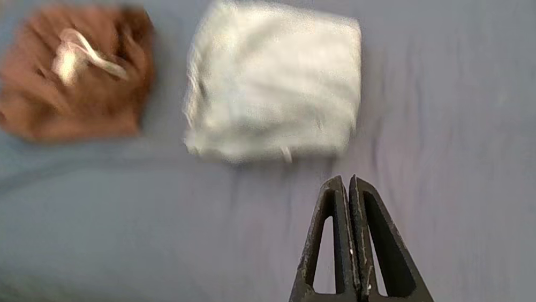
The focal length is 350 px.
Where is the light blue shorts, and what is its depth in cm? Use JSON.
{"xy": [275, 80], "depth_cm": 51.2}
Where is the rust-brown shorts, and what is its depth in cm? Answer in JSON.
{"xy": [73, 75], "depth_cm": 51.0}
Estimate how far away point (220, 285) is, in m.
0.470
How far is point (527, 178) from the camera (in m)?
0.501
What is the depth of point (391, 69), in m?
0.573
